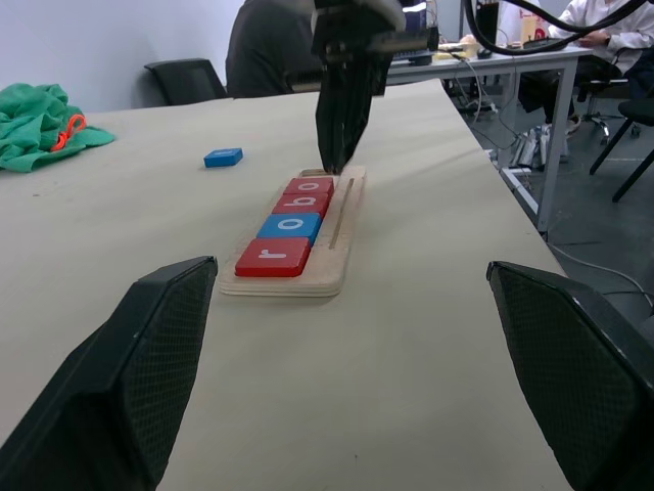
Tell me how far it is between the blue block @ (x=223, y=158) and the spot at pixel (x=329, y=224). Give it in inches. 7.5 inches
In terms of depth, which comes first from the camera: the spot at pixel (x=599, y=347) or the blue block @ (x=223, y=158)? The spot at pixel (x=599, y=347)
What distance is there between the spot at pixel (x=436, y=163) and the spot at pixel (x=370, y=197) in inches? 3.3 inches
